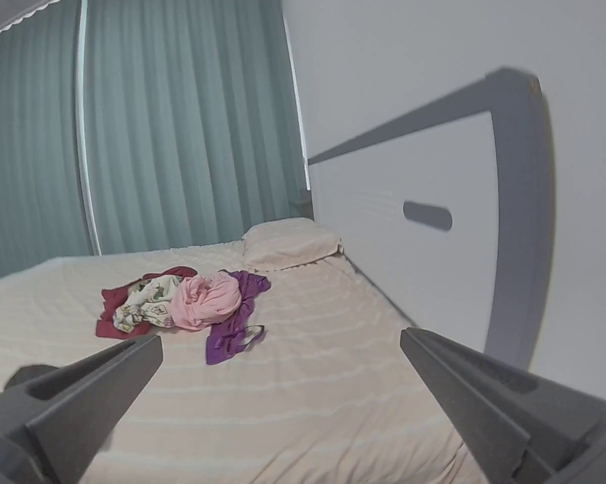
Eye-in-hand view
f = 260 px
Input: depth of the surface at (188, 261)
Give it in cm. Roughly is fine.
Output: It's 127 cm away.
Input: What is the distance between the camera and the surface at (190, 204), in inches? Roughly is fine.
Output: The camera is 73 in from the surface at (190, 204).
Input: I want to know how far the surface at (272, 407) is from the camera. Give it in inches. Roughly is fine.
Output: Looks like 16 in.
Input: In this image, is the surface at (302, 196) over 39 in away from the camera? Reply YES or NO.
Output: YES
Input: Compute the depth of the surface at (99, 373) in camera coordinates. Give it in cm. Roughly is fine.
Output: 6 cm, roughly.
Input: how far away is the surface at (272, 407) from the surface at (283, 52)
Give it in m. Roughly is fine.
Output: Best guess: 2.15 m.
